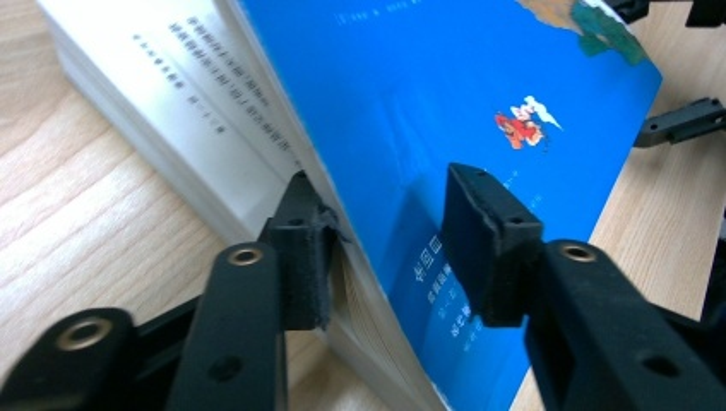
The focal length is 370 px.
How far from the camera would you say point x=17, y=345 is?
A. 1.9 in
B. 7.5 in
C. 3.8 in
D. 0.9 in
C.
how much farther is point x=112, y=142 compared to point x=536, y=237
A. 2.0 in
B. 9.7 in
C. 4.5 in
A.
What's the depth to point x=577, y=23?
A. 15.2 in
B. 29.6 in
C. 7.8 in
C.
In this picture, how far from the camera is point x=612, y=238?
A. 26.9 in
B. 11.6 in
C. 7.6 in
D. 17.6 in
C.
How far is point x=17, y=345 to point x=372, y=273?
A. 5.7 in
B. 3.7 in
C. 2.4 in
B.
